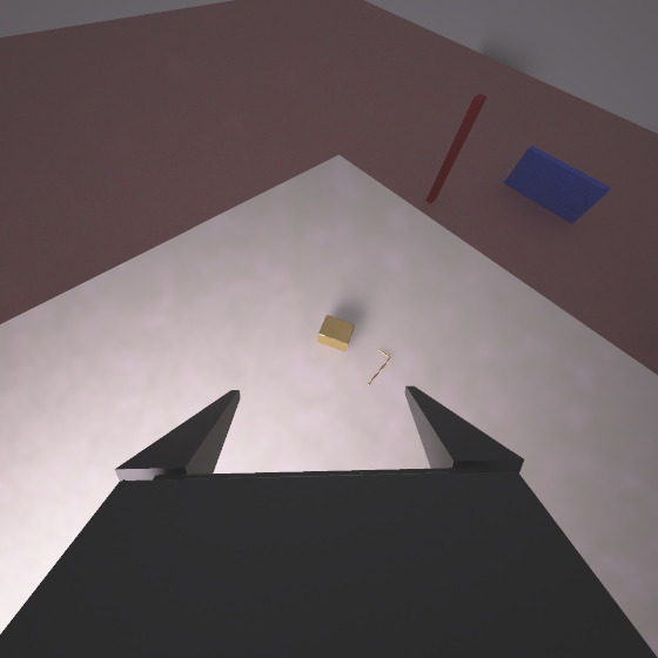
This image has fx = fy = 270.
remaining gripper advance to the block at (335, 333):
29.3 centimeters
remaining gripper advance to the hex key at (381, 367):
28.2 centimeters
TCP delta to the spot at (159, 435):
Left by 25.6 centimeters, down by 20.6 centimeters, forward by 17.4 centimeters
